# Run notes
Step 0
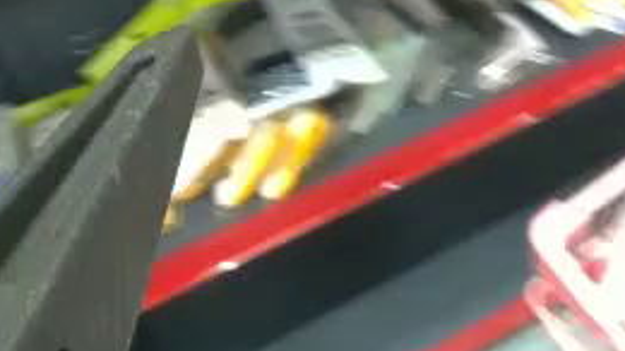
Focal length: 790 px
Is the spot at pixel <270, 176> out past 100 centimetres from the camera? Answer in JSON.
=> {"answer": false}
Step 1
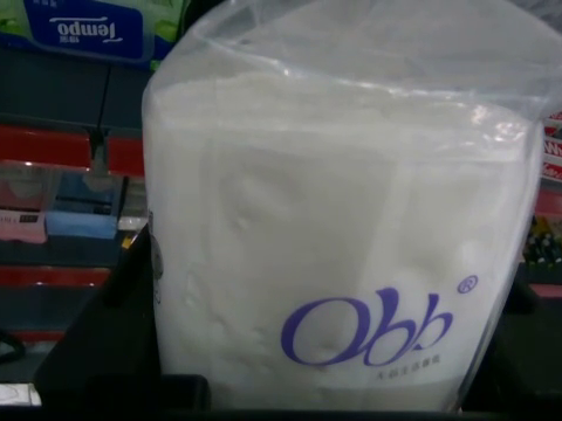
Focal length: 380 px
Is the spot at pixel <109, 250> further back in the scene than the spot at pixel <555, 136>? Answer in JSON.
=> {"answer": true}
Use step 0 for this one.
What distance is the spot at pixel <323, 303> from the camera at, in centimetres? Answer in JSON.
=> {"answer_cm": 118}
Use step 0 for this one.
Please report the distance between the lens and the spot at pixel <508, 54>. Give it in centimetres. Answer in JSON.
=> {"answer_cm": 87}
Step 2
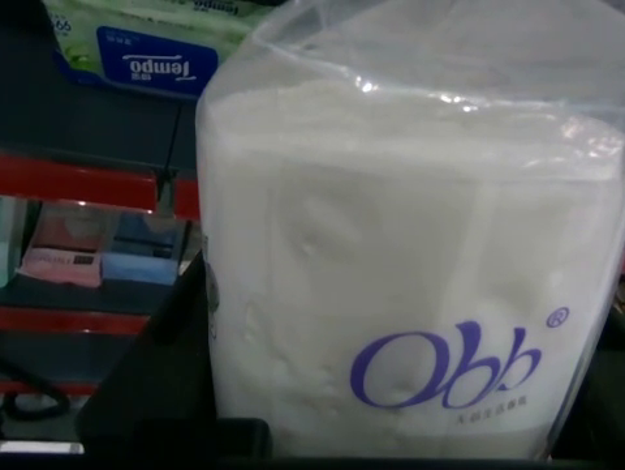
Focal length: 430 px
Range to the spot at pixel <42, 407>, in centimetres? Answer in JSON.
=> {"answer_cm": 100}
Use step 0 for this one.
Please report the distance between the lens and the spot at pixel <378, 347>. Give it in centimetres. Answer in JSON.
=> {"answer_cm": 112}
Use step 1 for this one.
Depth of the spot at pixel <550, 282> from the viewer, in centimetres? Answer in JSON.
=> {"answer_cm": 98}
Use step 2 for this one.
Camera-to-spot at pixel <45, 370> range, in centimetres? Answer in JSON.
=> {"answer_cm": 98}
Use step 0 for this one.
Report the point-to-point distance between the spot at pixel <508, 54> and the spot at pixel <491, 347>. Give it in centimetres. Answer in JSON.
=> {"answer_cm": 53}
